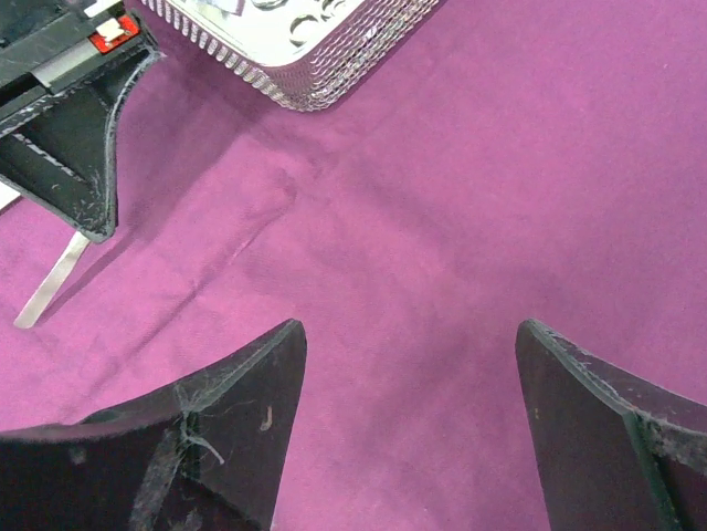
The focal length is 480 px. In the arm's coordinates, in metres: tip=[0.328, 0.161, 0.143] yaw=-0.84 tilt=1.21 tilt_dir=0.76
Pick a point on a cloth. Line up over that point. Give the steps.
Cloth: pixel (591, 165)
Spot straight below the gripper: (431, 378)
Gap right in the image ≈ 0.107 m
Gap up in the image ≈ 0.134 m
Image right, in the arm's axes = (cos(yaw), sin(yaw)) = (cos(-0.84), sin(-0.84)) = (0.667, -0.745)
Image up, in the arm's axes = (-sin(yaw), cos(yaw)) = (0.745, 0.667)
Move = gap right * image right + gap up * image up = 0.107 * (0.667, -0.745) + 0.134 * (0.745, 0.667) = (0.171, 0.010) m
New position = tip + move = (0.328, 0.161) + (0.171, 0.010) = (0.499, 0.171) m
Distance to move = sqrt(0.171^2 + 0.010^2) = 0.171 m
Lined up already (within 0.02 m)? 0.171 >= 0.02, so no
